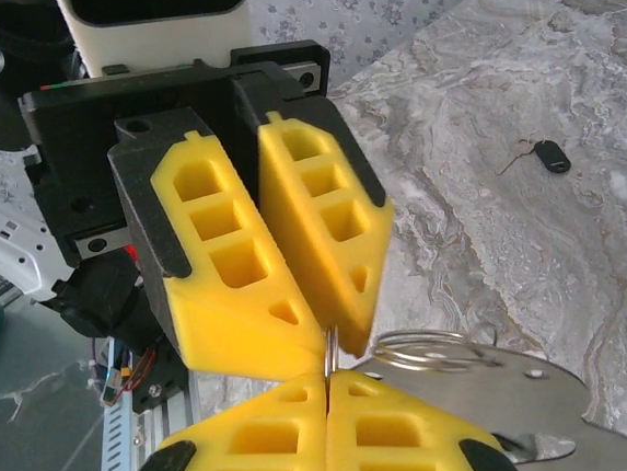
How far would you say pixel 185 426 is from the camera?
436 mm

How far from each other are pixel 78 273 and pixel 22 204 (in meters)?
0.318

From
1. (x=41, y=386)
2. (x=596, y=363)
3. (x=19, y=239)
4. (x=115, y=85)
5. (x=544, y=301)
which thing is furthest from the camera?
(x=41, y=386)

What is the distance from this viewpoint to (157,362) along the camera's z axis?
0.495 meters

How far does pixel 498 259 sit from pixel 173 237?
13.73 inches

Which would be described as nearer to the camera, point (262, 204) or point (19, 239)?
point (262, 204)

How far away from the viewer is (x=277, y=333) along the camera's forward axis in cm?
8.9

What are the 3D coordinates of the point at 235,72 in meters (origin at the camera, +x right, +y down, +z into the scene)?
(-0.023, -0.049, 0.128)

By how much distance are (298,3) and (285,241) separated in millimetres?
643

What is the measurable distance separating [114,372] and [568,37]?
68.3cm

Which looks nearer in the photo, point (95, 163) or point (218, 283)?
point (218, 283)

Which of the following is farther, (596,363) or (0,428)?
(0,428)

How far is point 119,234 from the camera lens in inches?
5.73

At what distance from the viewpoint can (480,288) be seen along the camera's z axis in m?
0.371

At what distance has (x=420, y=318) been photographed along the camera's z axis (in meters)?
0.382

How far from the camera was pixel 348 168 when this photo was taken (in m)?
0.115

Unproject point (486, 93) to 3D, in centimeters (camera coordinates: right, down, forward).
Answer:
(21.3, -17.5, 51.7)

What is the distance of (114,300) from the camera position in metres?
0.451

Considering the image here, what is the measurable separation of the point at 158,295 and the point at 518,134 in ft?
1.497

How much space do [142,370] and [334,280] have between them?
465 millimetres

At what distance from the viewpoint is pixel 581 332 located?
0.312 metres

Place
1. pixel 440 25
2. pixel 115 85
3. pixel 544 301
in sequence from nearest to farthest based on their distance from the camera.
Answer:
1. pixel 115 85
2. pixel 544 301
3. pixel 440 25

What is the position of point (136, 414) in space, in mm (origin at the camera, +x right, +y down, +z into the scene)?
(-197, 199, 477)
